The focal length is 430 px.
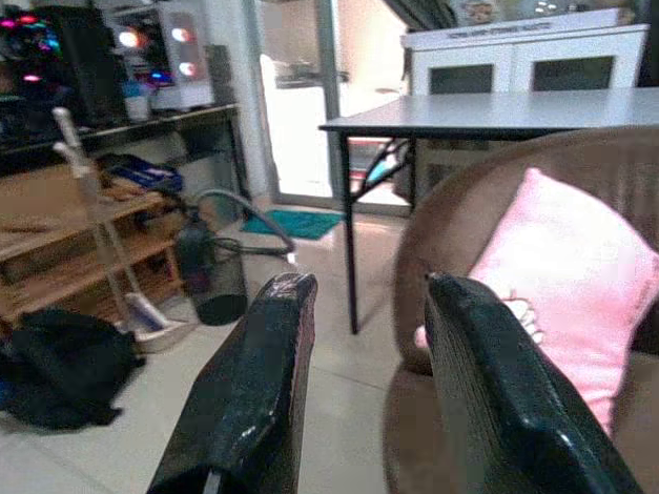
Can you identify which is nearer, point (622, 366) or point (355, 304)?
point (622, 366)

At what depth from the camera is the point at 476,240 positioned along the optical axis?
0.68 meters

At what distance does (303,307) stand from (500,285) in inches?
21.17

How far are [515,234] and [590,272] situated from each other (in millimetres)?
110

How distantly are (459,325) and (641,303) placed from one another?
67.4 centimetres

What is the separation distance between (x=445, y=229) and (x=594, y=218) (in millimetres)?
217

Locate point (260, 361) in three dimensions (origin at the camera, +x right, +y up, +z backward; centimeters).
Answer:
(-1.0, -1.7, -6.5)

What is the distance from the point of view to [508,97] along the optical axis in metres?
1.32

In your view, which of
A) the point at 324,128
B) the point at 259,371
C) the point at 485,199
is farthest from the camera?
the point at 324,128

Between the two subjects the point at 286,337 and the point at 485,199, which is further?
the point at 485,199

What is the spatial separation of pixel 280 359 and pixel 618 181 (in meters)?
0.83

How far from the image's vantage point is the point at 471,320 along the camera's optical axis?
0.245ft

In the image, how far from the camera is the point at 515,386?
6.1 centimetres

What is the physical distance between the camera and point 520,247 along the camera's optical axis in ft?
1.98

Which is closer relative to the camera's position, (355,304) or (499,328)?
(499,328)

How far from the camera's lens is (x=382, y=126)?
3.458ft

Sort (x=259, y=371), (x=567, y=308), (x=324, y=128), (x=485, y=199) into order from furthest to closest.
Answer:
(x=324, y=128) > (x=485, y=199) > (x=567, y=308) > (x=259, y=371)

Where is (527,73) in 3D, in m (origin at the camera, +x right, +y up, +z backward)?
(0.648, 0.570, -1.382)

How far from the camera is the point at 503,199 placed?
0.71m

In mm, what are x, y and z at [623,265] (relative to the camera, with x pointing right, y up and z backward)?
(415, -26, -592)

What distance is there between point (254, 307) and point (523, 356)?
0.153 ft

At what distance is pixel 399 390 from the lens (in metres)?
0.71

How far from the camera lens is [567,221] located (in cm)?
62.2
